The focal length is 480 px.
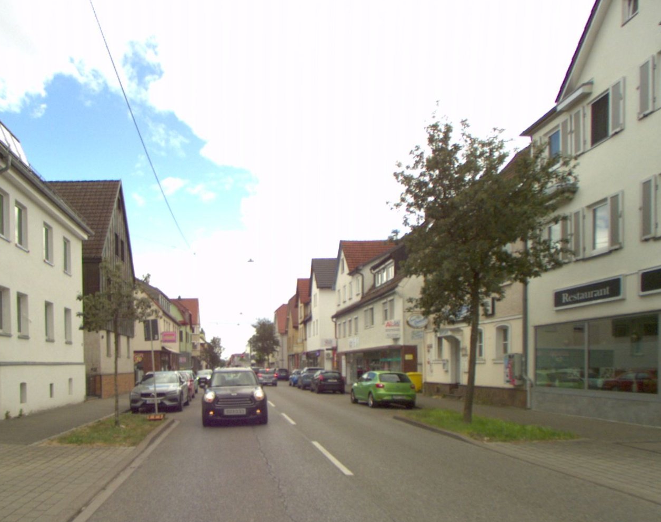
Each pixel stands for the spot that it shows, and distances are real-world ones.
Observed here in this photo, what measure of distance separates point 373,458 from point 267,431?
3.89m

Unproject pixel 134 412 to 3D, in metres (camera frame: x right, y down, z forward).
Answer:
(-6.93, 5.25, 15.40)

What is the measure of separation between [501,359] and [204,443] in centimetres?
1218

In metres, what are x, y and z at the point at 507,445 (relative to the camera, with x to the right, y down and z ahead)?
(3.49, 3.75, 10.03)

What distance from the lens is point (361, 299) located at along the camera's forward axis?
3635 cm

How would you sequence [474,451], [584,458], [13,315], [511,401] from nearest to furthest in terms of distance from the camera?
[584,458] < [474,451] < [13,315] < [511,401]

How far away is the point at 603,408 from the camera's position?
13.2 meters

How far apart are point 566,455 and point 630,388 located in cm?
639

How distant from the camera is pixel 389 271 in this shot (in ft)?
107

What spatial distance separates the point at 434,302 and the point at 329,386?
1584 cm

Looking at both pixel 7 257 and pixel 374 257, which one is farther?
pixel 374 257

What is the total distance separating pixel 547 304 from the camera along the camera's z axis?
16.1 meters

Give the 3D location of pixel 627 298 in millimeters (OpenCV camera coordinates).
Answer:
(6787, 1086, 13165)

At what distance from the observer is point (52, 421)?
1209 centimetres

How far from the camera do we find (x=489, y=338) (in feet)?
62.2

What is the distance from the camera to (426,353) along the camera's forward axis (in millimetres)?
24114

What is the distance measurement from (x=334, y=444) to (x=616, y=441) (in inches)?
223

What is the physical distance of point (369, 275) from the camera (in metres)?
36.6

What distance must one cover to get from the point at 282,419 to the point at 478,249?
7047 mm

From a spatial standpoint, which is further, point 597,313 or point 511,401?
point 511,401

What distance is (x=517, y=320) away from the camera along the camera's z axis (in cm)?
1734

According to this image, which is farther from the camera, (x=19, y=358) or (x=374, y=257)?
(x=374, y=257)

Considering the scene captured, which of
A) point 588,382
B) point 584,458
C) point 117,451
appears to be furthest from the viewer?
point 588,382
